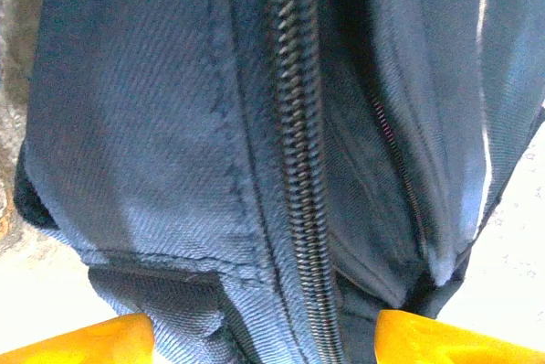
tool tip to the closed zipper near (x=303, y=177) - 0.05 m
